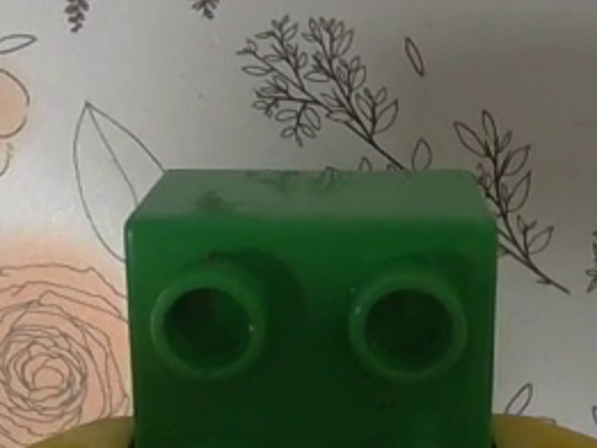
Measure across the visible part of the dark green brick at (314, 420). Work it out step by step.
Physical size ≈ 3.1 cm
Opposite edges: (136, 424), (491, 418)
Apparent size = √((491 - 136)² + (424 - 418)²) = 355 px
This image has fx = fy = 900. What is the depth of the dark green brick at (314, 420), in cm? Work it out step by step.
Depth = focal length × physical size / apparent size = 900 × 3.1 / 355 = 7.9 cm
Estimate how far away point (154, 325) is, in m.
0.07
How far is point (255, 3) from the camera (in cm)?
12.8
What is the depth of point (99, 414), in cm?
14.1
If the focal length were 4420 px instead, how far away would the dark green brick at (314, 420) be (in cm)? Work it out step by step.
Depth = focal length × physical size / apparent size = 4420 × 3.1 / 355 = 38.6 cm
